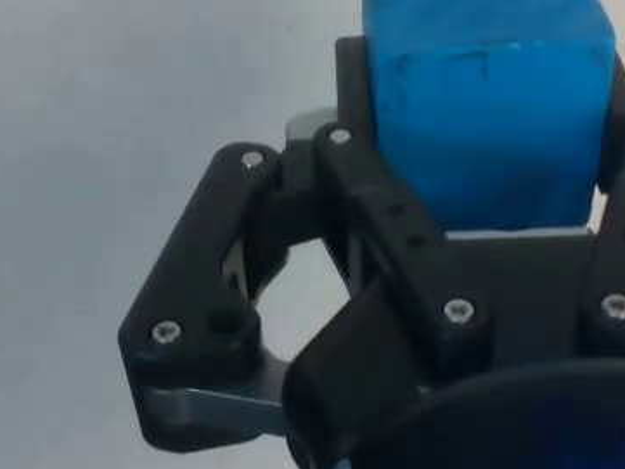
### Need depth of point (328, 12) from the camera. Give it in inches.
16.4

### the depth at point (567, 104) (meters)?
0.187

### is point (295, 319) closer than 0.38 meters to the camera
nope

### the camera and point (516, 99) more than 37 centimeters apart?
nope

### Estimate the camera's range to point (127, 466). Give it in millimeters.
567

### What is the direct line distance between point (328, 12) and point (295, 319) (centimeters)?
15.8

